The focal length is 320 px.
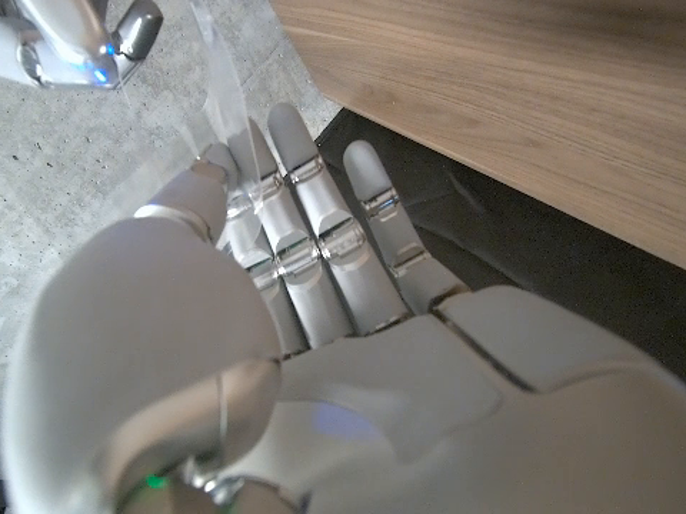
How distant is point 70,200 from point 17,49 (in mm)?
747

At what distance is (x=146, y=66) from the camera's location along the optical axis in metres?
0.60

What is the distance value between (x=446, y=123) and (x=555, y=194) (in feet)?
0.51

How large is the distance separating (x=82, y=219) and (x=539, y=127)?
34.11 inches

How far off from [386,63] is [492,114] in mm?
179

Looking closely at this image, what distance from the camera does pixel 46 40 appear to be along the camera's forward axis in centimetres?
9.5

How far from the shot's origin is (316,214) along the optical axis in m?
0.12

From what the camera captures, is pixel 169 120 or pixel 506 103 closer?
pixel 506 103

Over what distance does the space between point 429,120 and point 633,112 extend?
0.26 m

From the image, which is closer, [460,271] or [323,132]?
[460,271]

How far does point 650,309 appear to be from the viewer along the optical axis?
0.33 meters

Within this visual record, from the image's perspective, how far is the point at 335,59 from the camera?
0.60 metres

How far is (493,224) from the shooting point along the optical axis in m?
0.45

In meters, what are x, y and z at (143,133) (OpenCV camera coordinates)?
(-0.448, -0.255, 0.657)

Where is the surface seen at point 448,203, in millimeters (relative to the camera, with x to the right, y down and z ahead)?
(148, -71, 498)

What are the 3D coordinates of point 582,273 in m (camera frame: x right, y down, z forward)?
(0.241, 0.016, 0.372)

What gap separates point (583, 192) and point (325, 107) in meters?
0.66

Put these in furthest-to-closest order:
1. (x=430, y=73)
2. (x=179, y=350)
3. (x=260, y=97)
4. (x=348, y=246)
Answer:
(x=260, y=97)
(x=430, y=73)
(x=348, y=246)
(x=179, y=350)

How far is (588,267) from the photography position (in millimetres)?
373

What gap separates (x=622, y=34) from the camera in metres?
0.23

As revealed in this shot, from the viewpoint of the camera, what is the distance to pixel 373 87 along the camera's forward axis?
0.56 metres

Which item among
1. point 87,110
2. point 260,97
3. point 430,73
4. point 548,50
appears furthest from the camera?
point 260,97

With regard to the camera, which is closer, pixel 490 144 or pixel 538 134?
pixel 538 134
